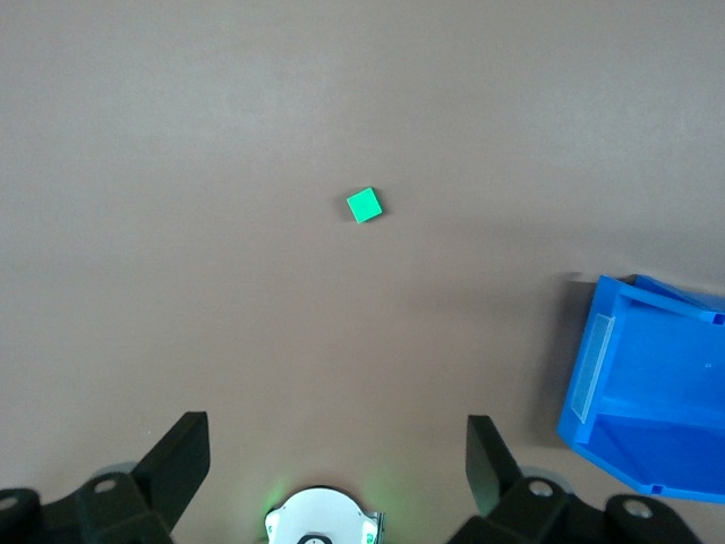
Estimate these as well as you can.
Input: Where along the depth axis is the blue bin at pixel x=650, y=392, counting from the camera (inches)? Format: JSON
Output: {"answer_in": 25}
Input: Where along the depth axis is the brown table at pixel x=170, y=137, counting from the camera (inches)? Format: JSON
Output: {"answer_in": 23}
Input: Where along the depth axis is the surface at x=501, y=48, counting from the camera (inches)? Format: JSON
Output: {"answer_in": 21}
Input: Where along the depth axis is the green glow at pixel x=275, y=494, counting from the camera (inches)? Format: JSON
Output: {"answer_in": 28}
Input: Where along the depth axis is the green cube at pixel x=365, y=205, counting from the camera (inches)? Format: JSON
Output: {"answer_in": 22}
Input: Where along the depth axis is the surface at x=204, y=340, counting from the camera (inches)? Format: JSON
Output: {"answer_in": 26}
